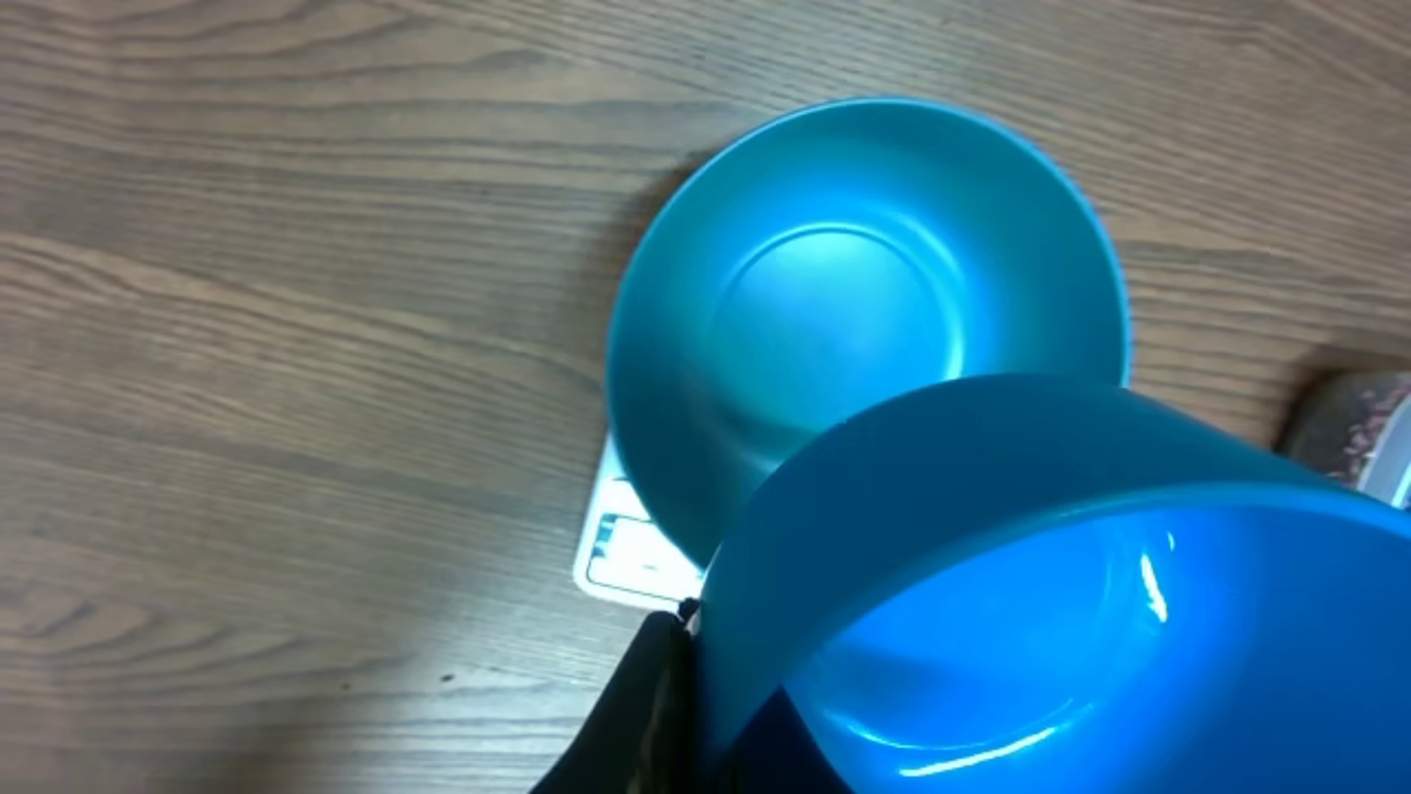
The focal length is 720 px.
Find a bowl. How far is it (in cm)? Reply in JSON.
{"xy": [874, 261], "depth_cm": 28.0}
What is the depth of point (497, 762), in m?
0.361
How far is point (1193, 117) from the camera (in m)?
0.317
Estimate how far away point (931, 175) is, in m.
0.244
